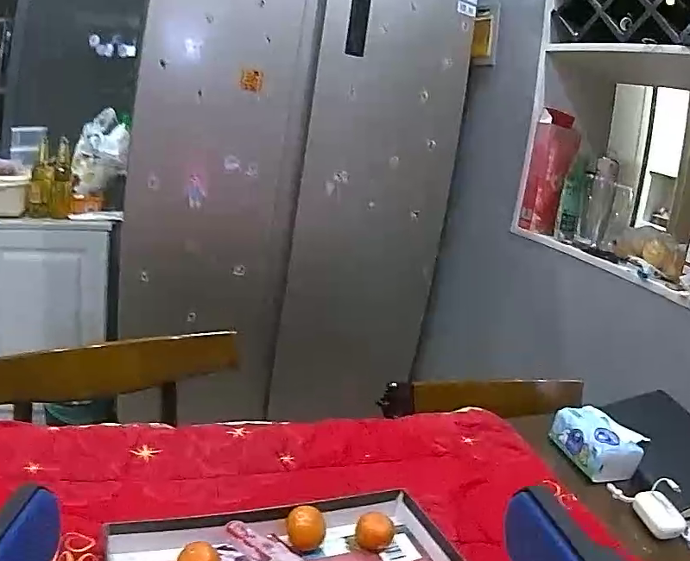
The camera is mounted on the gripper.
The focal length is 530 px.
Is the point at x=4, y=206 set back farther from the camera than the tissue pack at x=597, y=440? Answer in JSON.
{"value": true}

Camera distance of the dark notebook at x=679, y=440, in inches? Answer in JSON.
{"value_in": 29}

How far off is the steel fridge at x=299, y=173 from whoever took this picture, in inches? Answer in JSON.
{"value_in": 53}

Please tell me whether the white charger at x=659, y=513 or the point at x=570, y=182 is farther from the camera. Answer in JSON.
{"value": "point at x=570, y=182"}

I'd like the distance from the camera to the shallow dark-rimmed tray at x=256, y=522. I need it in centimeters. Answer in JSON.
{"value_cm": 46}

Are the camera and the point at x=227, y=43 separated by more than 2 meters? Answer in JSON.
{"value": false}

